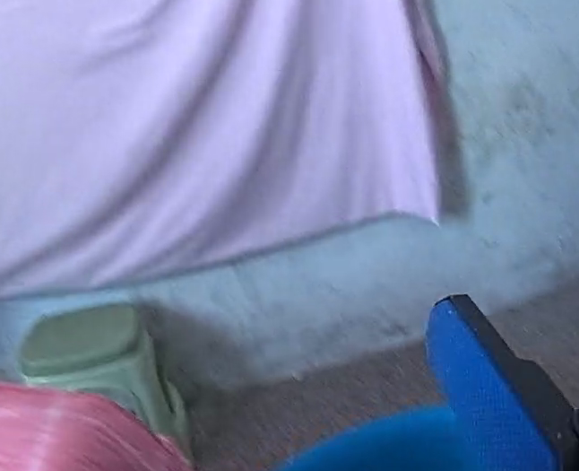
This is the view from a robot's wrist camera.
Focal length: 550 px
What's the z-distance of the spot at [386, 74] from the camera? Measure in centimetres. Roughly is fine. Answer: Somewhere near 105 cm.
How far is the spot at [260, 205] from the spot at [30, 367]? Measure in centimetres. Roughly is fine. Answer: I'd say 54 cm.
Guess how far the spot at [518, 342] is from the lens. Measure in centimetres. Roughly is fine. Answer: 120 cm, roughly.
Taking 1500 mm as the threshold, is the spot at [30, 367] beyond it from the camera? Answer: no
